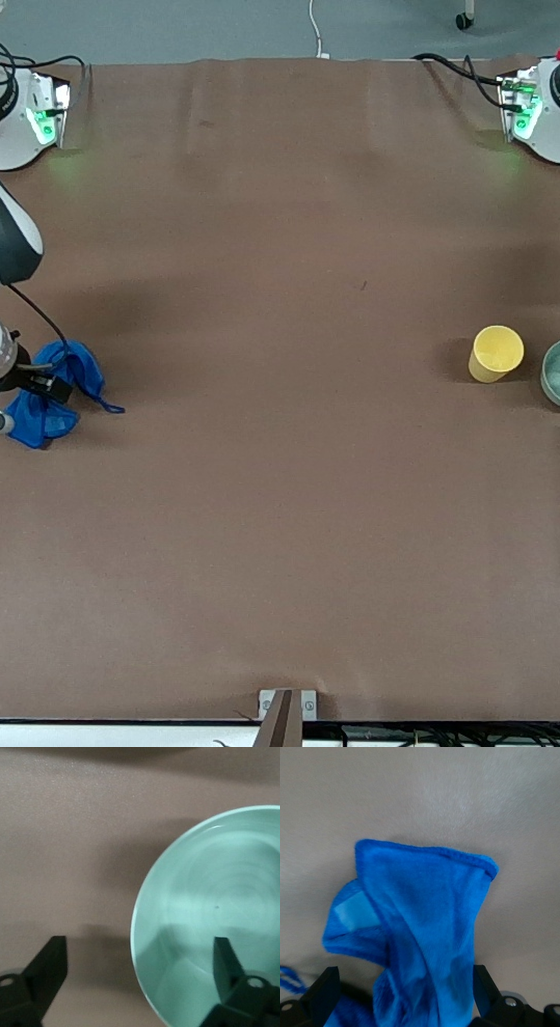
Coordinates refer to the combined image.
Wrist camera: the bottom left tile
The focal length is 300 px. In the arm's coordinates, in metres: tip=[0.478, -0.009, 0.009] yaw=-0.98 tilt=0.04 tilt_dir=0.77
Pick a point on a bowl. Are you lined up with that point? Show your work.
Bowl: pixel (270, 905)
Spot straight below the gripper: (139, 959)
Gap right in the image ≈ 0.078 m
Gap up in the image ≈ 0.025 m
Image right, in the arm's axes = (cos(yaw), sin(yaw)) = (cos(-0.98), sin(-0.98)) = (0.557, -0.830)
Image up, in the arm's axes = (-sin(yaw), cos(yaw)) = (0.830, 0.557)
Move = gap right × image right + gap up × image up = 0.078 × (0.557, -0.830) + 0.025 × (0.830, 0.557) = (0.064, -0.051) m
Goal = tip + move = (0.478, -0.009) + (0.064, -0.051) = (0.542, -0.060) m
Length of the move = √(0.064² + (-0.051)²) = 0.082 m
Lined up (within 0.02 m)? 0.082 ≥ 0.02, so no
